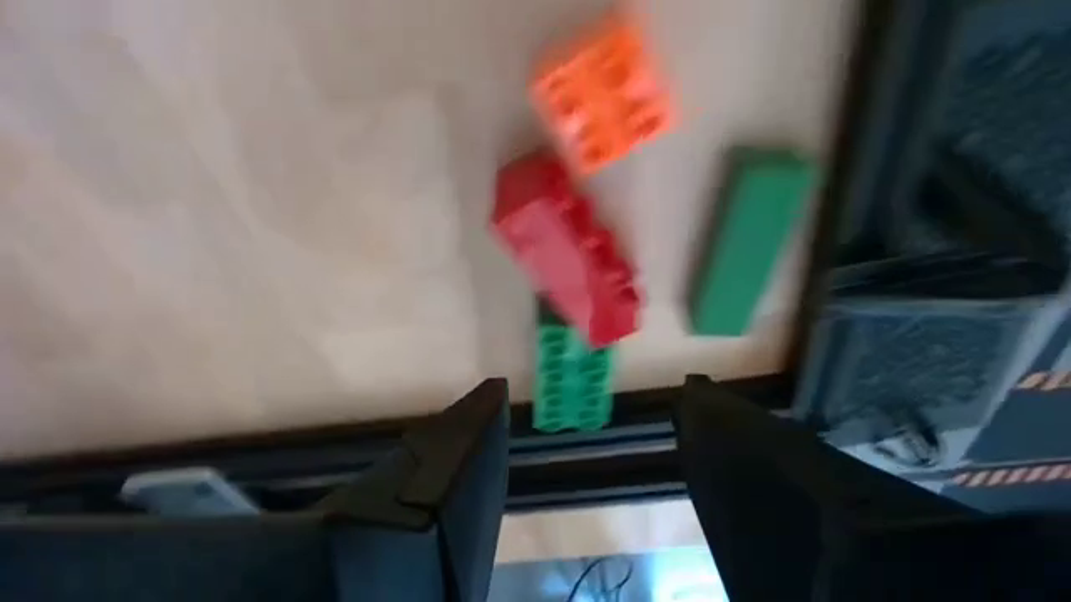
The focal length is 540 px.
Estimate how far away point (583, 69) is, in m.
0.141
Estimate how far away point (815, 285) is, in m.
0.200
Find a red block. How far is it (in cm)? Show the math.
Position in the image: (566, 266)
Endpoints: (506, 166), (628, 334)
Span in the image = sqrt((628 - 506)^2 + (334 - 166)^2) = 208 px
Physical span: about 7.2 cm
Distance from the camera = focal length * physical span / span in the image = 540 * 7.2 / 208 = 18.7 cm
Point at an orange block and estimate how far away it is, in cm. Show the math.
Position in the image: (604, 96)
Endpoints: (574, 42), (635, 148)
Span in the image = sqrt((635 - 574)^2 + (148 - 42)^2) = 122 px
Physical span: about 3.2 cm
Distance from the camera = focal length * physical span / span in the image = 540 * 3.2 / 122 = 14.2 cm
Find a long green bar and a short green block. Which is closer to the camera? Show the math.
Long green bar: at (743, 239), depth: about 18.3 cm
Short green block: at (571, 375), depth: about 22.4 cm
Compare the depths: 18.3 < 22.4
Closer: long green bar
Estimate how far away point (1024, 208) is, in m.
0.184
